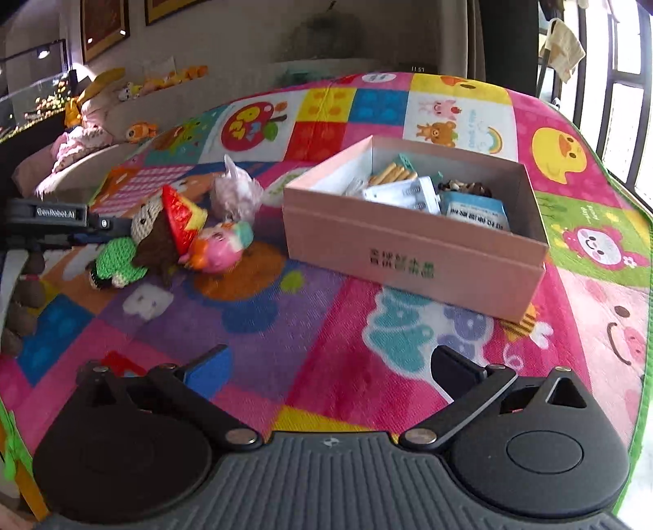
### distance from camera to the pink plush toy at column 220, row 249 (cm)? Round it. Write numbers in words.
Twenty-four centimetres.

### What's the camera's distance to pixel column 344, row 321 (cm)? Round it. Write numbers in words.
Twenty-one centimetres.

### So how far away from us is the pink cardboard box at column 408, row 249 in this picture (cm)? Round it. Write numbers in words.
Twenty centimetres.

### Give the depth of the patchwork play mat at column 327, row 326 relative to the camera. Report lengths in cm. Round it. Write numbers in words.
Twenty centimetres.

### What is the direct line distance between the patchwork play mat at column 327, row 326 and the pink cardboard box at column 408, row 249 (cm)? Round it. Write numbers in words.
Eight centimetres.

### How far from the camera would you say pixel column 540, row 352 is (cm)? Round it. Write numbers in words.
Seventeen centimetres.

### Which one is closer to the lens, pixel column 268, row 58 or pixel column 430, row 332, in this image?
Pixel column 430, row 332.

